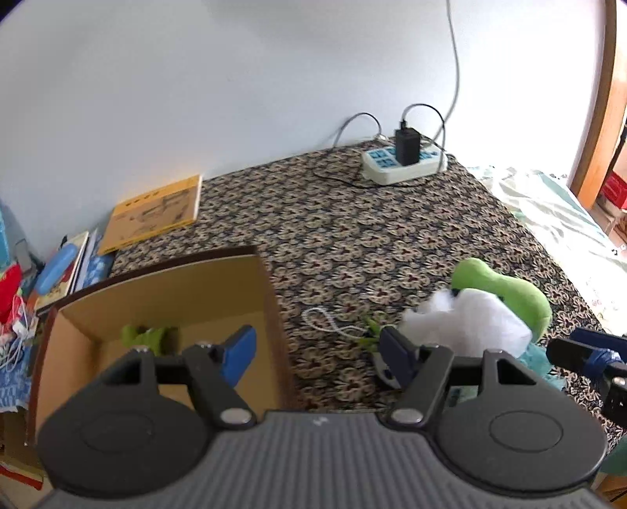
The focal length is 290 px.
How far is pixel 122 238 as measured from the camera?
0.519 meters

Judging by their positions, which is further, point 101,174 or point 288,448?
point 101,174

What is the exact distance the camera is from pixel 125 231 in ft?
1.750

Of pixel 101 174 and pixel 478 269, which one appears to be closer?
pixel 478 269

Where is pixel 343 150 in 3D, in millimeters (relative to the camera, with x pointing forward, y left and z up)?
(663, -47, 264)

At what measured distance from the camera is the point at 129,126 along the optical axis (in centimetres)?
50.0

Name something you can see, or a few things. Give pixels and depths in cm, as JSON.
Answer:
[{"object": "patterned cloth", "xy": [353, 235], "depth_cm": 46.1}, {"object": "power strip", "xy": [404, 165], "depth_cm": 52.5}]

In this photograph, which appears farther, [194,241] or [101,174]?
[101,174]

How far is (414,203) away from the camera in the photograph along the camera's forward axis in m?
0.503

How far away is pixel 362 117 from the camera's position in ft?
2.124

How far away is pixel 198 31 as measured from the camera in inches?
16.13

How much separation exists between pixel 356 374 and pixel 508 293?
192 mm

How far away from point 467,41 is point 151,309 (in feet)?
2.938

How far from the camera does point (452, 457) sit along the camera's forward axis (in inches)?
1.71

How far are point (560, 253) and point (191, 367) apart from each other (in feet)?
2.475

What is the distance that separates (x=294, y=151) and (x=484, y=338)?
608mm

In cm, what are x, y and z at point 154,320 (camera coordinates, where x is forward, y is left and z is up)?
(34.2, 23.1, -8.1)

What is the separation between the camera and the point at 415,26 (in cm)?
49.3
